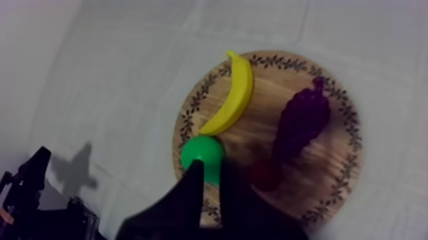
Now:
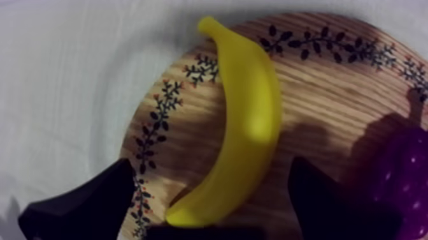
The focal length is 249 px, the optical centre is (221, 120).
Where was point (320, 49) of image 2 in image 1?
[272, 64]
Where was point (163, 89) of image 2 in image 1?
[208, 77]
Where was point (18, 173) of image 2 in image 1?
[103, 123]
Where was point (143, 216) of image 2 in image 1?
[187, 135]
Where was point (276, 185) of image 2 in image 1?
[250, 120]
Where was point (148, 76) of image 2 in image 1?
[202, 72]
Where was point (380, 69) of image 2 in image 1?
[298, 71]
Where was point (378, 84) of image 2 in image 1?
[297, 77]
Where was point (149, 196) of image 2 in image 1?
[192, 124]
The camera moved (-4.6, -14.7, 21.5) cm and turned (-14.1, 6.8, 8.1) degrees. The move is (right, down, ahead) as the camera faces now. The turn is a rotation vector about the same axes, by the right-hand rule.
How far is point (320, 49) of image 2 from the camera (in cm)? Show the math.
Same point in image 1: (272, 64)
Lens distortion: too large to triangulate
Depth by eye ≈ 14.7 cm
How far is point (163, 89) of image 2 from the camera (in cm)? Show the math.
Same point in image 1: (208, 77)
Lens distortion: small
Without the rotation = (208, 77) rotated by (14.1, -6.8, -8.1) degrees = (165, 13)
Parallax in y = 13 − 89 = -76 px
Pixels from centre = 13 − 120 = -107 px
Depth = (focal length × move down − pixels from centre × move ahead) / parallax = (249 × (-14.7) − (-107) × 21.5) / (-76) = (-3660.3 − (-2300.5)) / (-76) = -1359.8 / (-76) = 17.9 cm
